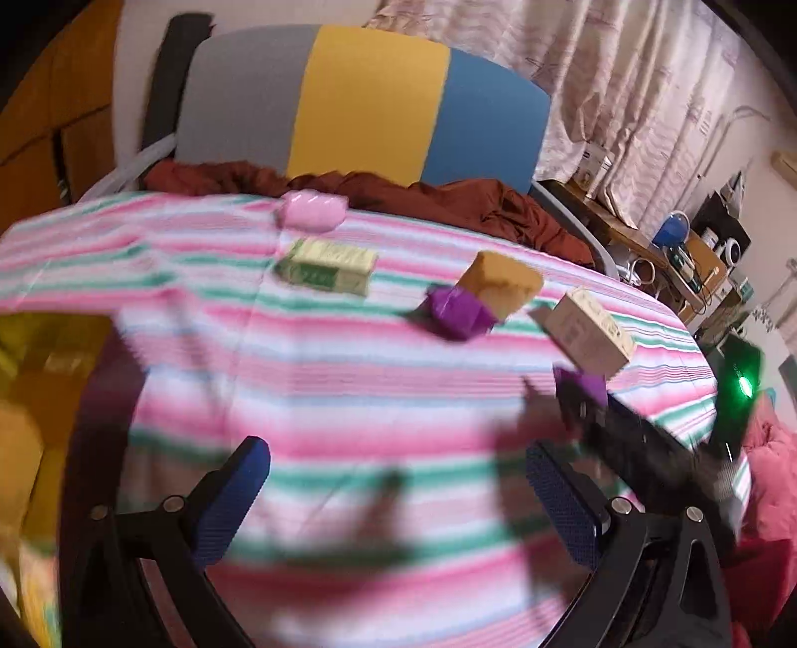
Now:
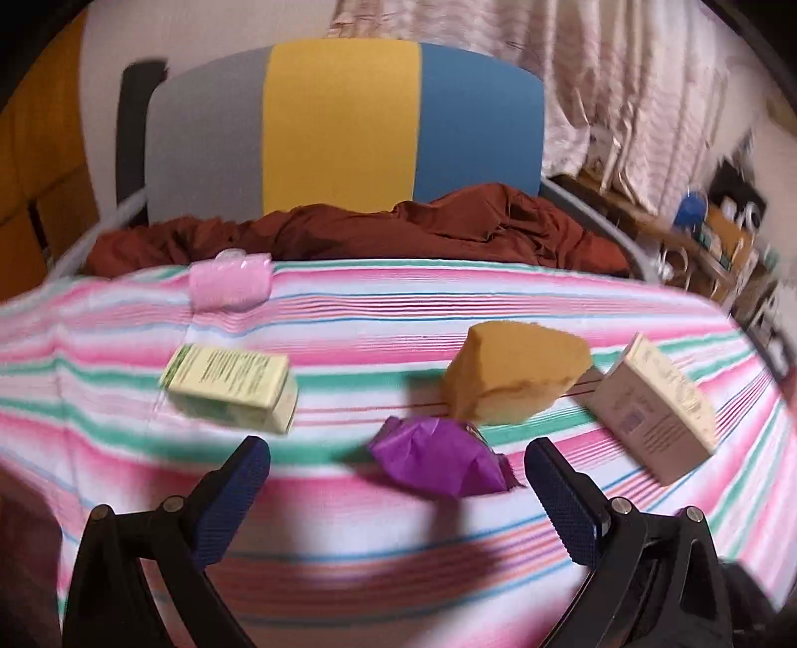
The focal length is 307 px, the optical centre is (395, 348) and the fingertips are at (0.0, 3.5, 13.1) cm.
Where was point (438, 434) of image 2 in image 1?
[463, 293]
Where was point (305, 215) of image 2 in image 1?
[358, 178]
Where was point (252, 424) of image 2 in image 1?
[345, 289]
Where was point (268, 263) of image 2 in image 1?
[344, 203]
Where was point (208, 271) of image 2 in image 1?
[298, 199]
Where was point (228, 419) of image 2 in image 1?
[328, 285]
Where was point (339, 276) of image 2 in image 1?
[385, 223]
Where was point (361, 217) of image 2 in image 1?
[398, 187]
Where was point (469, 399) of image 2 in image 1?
[474, 290]
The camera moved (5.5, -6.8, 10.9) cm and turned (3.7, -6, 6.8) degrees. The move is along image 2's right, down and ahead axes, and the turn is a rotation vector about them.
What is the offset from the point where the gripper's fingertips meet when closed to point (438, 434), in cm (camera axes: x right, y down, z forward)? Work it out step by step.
Same point in image 1: (463, 293)
Lens distortion: small
Without the rotation = (463, 293) rotated by (-3.7, 6, -6.8) degrees = (491, 302)
Shift in y = 302 - 434 = -132 px
Pixels from centre = 302 - 348 = -46 px
Depth = (focal length × move down - pixels from centre × move ahead) / shift = (307 × (-6.8) - (-46) × 10.9) / (-132) = (-2087.6 - (-501.4)) / (-132) = -1586.2 / (-132) = 12.0 cm
Right of the camera = (x - centre x) × depth / focal length = (438 - 395) × 12.0 / 307 = 1.7 cm
Down from the camera = (y - centre y) × depth / focal length = (434 - 348) × 12.0 / 307 = 3.4 cm
From the fingertips = (right, down, depth) - fingertips = (1.7, 3.4, 12.0) - (0.0, 3.5, 13.1) = (1.7, -0.1, -1.1) cm
Would closing now pinch that exact spot? yes
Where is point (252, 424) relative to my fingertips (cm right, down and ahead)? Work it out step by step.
Same point in image 1: (345, 289)
Lens distortion: too large to triangulate
Depth ≈ 14.1 cm
Right of the camera ≈ -7.3 cm
Down from the camera ≈ 3.9 cm
From the fingertips = (right, down, depth) - fingertips = (-7.3, 3.9, 14.1) - (0.0, 3.5, 13.1) = (-7.3, 0.4, 1.0) cm
Would closing now pinch that exact spot? no
